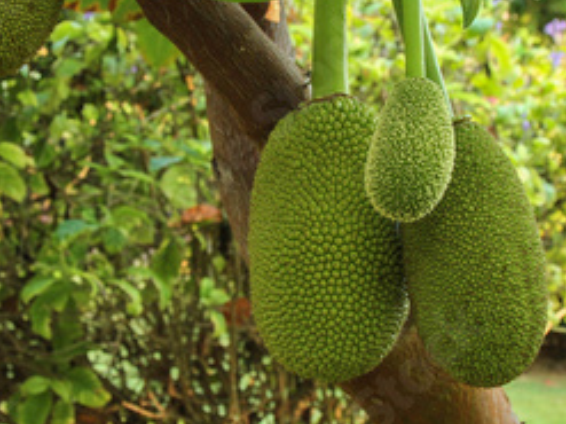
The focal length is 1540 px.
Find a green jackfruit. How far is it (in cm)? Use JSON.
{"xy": [324, 246], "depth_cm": 124.6}
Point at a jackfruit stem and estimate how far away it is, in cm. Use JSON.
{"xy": [333, 1], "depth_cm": 132.3}
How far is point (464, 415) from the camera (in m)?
1.399
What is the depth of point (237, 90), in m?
1.343
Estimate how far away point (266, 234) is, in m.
1.280
